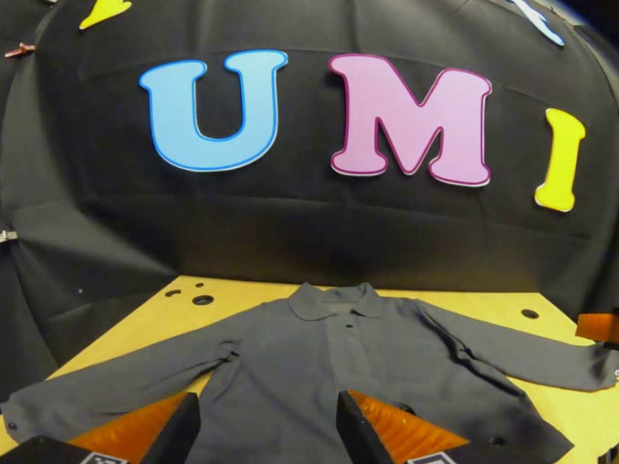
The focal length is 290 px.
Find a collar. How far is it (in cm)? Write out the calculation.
Location: (361, 295)
Opposite edges: (288, 302), (383, 300)
Apparent size = √((383 - 288)² + (302 - 300)²) = 95 px
Real size ≈ 21.2 cm
Depth = focal length × real size / apparent size = 290 × 21.2 / 95 = 64.7 cm
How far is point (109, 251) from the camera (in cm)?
75.5
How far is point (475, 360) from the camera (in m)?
0.358
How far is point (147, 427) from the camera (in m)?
0.103
